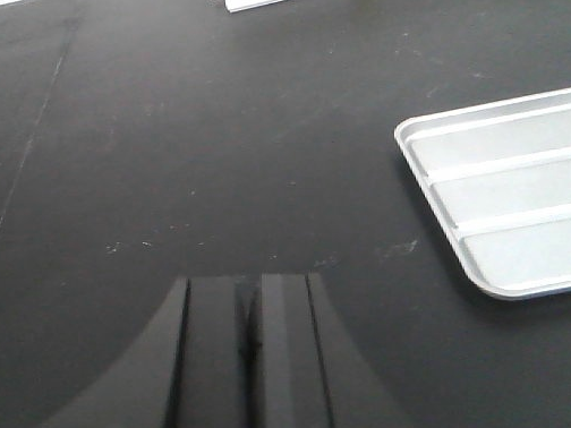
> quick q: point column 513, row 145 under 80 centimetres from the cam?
Yes.
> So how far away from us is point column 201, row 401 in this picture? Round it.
8 centimetres.
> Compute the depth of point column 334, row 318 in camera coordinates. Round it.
10 centimetres.
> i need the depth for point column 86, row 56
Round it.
55 centimetres.
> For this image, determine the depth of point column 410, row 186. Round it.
33 centimetres.
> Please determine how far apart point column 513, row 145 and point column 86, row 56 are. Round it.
41 centimetres.
